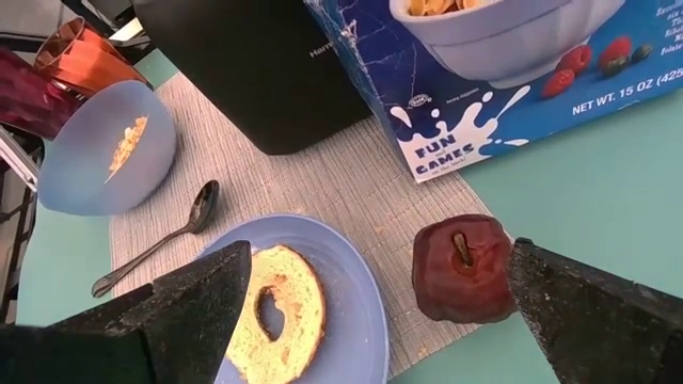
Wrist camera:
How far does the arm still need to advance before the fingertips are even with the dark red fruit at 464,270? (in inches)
2.1
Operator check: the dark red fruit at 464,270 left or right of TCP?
right
